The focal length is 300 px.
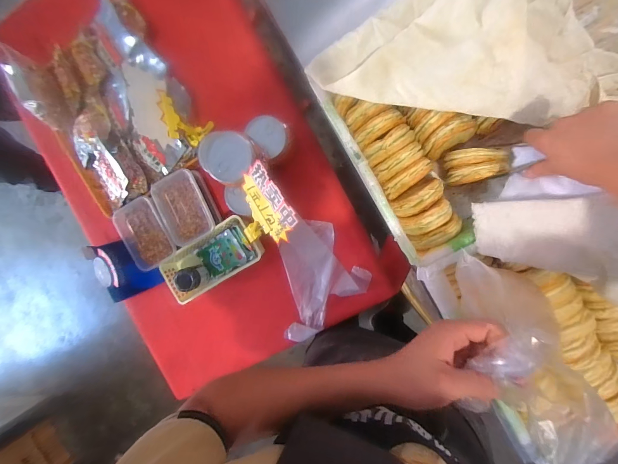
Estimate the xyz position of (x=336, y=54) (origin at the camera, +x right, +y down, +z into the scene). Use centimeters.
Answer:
(4.8, -30.5, 51.5)

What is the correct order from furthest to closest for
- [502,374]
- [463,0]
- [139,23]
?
[139,23]
[463,0]
[502,374]

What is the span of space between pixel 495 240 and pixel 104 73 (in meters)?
0.991

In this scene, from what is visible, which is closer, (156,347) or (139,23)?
(139,23)

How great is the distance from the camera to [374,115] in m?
0.540

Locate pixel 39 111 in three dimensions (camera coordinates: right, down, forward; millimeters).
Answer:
(-664, -296, 736)

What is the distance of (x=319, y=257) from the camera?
30.98 inches

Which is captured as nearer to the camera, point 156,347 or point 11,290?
point 156,347

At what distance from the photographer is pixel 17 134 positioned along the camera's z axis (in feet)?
4.486

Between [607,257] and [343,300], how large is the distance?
0.509 meters

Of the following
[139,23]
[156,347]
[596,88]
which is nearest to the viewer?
[596,88]

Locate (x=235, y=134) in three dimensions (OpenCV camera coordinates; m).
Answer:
(-0.142, -0.186, 0.573)

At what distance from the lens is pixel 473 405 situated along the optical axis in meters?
0.294

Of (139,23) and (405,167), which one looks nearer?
(405,167)

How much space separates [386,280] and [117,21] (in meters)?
0.915

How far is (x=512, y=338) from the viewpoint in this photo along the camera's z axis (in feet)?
0.919

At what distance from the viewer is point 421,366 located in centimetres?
29.1

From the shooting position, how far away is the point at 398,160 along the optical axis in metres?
0.539

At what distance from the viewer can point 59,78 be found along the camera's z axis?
2.507 feet

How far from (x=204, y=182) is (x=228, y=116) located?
180 mm

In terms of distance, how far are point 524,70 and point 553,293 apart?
0.365 m

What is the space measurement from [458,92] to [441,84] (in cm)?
3.0

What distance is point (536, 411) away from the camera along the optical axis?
1.442ft
